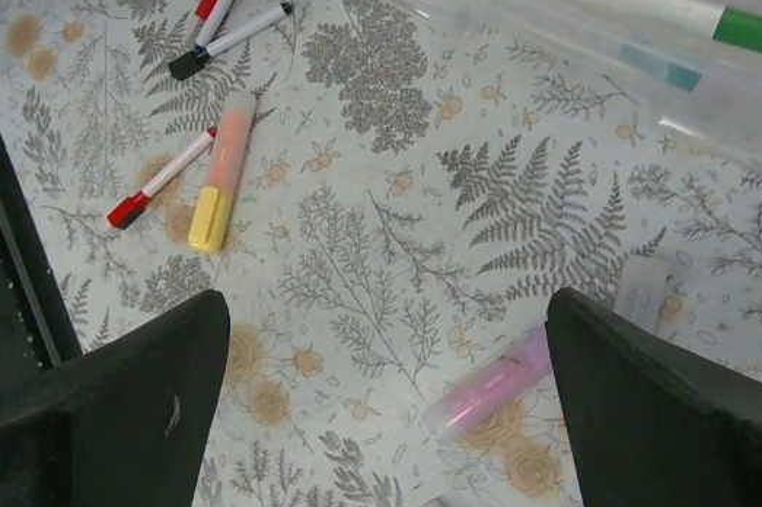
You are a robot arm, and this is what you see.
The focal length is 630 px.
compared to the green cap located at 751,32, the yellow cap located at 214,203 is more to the left in this shot.
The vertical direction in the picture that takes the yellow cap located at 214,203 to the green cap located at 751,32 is up.
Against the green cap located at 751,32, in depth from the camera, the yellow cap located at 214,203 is farther.
